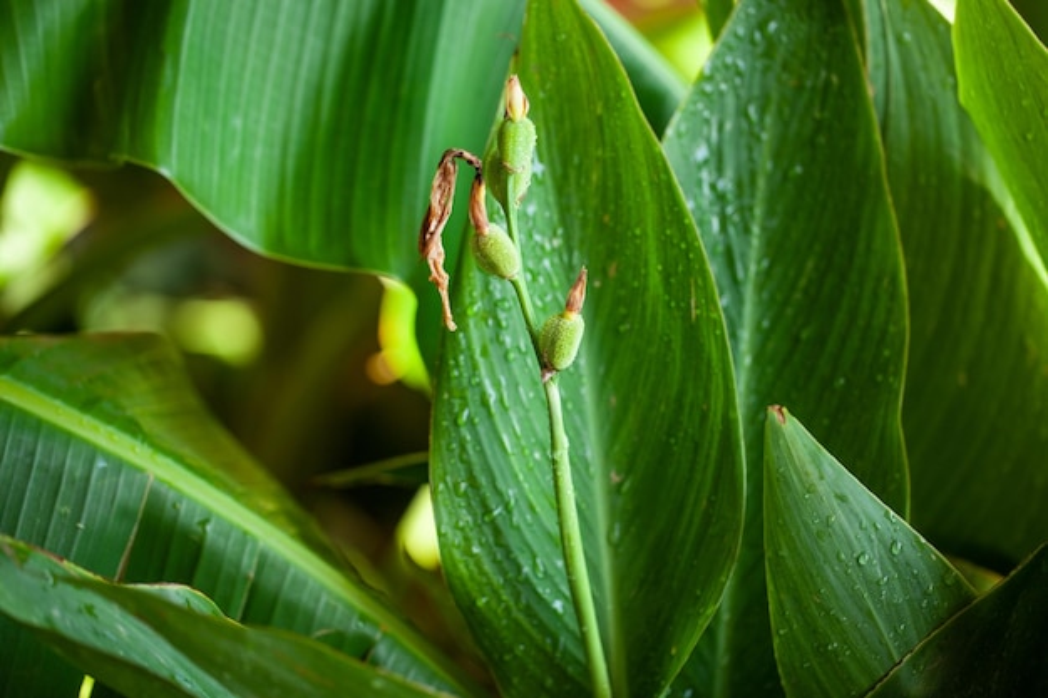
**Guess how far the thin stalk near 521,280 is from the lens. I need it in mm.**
Maybe 534 mm.

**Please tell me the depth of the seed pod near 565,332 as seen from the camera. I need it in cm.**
Around 52.4 cm.

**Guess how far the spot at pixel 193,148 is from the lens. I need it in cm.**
I'd say 74.4 cm.

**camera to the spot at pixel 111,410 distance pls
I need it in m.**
The spot at pixel 111,410 sits about 0.706 m away.

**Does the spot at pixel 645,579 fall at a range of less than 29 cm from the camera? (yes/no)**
No.

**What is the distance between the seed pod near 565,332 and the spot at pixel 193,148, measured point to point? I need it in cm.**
roughly 28.8 cm

